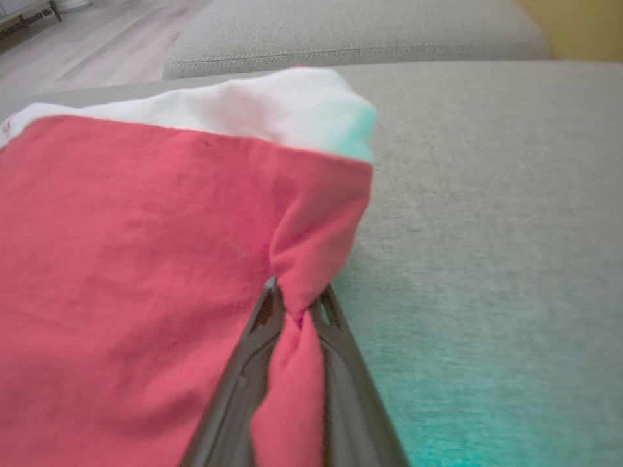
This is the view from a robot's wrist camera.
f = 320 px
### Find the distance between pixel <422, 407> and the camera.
Roughly 3.5 in

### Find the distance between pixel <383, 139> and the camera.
Roughly 7.1 in

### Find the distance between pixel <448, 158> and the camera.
Roughly 6.6 in

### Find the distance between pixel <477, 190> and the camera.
Roughly 5.9 in

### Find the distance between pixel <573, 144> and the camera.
Roughly 6.9 in

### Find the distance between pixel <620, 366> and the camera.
Roughly 3.8 in

